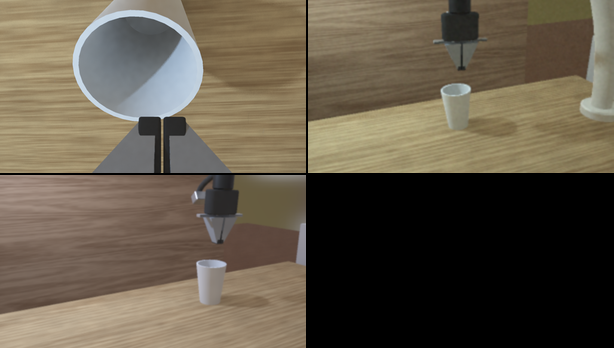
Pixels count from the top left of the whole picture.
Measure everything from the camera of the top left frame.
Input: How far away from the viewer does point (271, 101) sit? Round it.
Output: Approximately 27 centimeters
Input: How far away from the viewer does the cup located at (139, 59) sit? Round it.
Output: Approximately 21 centimeters
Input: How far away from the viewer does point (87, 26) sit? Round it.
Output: Approximately 24 centimeters
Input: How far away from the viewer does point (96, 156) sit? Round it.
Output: Approximately 33 centimeters
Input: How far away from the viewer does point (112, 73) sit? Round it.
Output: Approximately 19 centimeters
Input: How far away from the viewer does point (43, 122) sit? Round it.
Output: Approximately 31 centimeters
